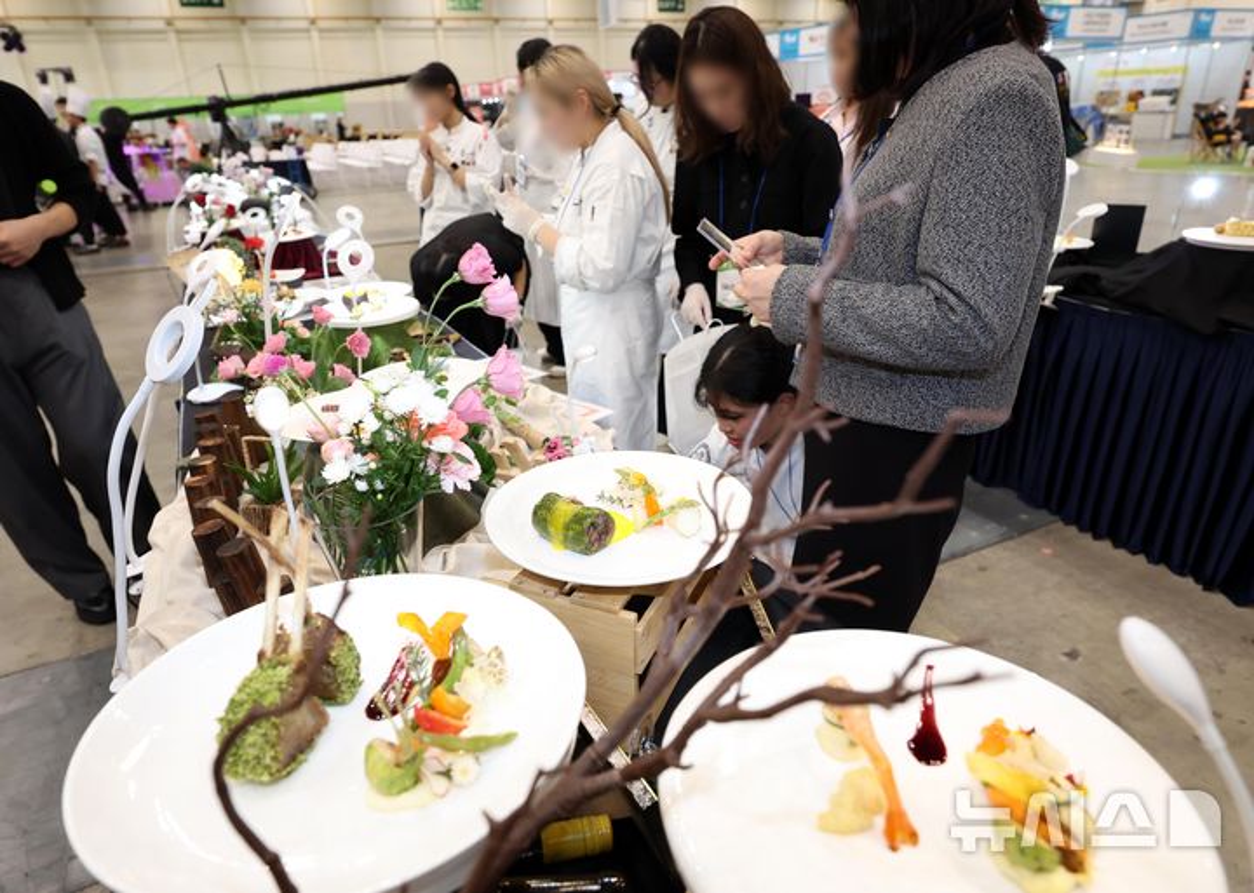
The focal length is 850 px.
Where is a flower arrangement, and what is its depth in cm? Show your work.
Position in the image: (382, 415)
Endpoints: (305, 495), (511, 286)
Size in the image = √((511 - 305)² + (495 - 286)²) = 293 px
Real size ≈ 36.7 cm
Depth = focal length · real size / size in the image = 850 · 36.7 / 293 = 106.5 cm
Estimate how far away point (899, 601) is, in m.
1.284
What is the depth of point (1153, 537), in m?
2.352
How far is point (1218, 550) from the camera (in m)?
2.161
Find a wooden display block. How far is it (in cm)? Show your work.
Position in the image: (610, 631)
Endpoints: (519, 571), (667, 693)
Size in the image = √((667 - 519)² + (693 - 571)²) = 192 px
Real size ≈ 22.7 cm
Depth = focal length · real size / size in the image = 850 · 22.7 / 192 = 100.5 cm
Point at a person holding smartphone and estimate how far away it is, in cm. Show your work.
Position in the image: (741, 154)
Endpoints: (737, 321), (744, 14)
Size in the image = √((744 - 737)² + (321 - 14)²) = 307 px
Real size ≈ 71.6 cm
Depth = focal length · real size / size in the image = 850 · 71.6 / 307 = 198.2 cm
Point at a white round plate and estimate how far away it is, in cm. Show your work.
Position in the image: (631, 550)
Endpoints: (485, 523), (746, 512)
Size in the image = √((746 - 485)² + (523 - 512)²) = 261 px
Real size ≈ 34.3 cm
Depth = focal length · real size / size in the image = 850 · 34.3 / 261 = 111.7 cm
